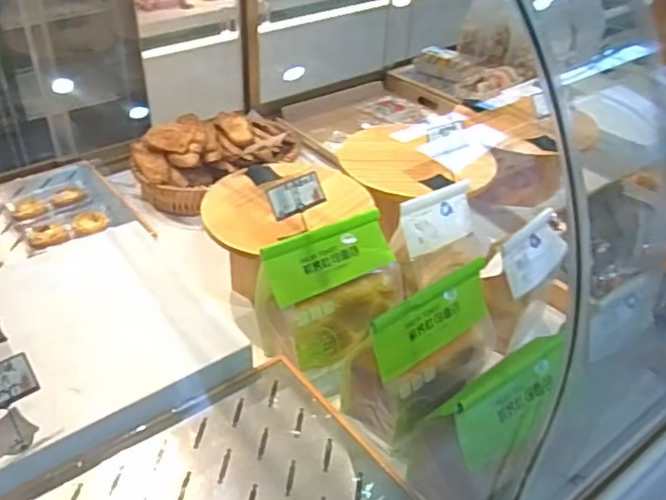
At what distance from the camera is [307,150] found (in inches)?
54.53

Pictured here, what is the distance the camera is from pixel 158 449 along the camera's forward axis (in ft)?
2.362

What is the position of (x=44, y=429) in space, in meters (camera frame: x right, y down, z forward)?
(-0.344, 0.215, 0.691)

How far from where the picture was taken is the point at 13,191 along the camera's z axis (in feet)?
3.816

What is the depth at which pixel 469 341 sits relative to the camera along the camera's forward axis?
0.831m

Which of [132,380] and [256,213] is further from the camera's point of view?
[256,213]

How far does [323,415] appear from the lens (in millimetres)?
785

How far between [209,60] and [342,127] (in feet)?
2.431

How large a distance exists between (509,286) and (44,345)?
0.645 meters

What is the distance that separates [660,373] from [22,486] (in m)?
0.857

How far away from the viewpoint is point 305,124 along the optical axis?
1.578 metres

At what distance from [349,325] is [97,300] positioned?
378mm

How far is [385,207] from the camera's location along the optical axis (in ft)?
3.391

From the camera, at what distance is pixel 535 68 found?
1735mm

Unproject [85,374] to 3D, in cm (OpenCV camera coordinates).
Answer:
(-32.6, 16.4, 76.6)

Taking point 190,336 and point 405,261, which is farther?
point 405,261

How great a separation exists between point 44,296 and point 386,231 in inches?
21.59

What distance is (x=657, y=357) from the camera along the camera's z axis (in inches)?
34.63

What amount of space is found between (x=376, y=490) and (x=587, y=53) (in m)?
1.369

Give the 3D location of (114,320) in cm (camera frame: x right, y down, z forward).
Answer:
(-31.7, 10.3, 85.0)

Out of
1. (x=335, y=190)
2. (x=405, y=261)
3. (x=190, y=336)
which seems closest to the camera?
(x=190, y=336)

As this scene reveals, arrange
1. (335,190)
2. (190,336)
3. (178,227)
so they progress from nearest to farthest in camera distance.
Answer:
(190,336)
(335,190)
(178,227)

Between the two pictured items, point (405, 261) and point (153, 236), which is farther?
point (153, 236)
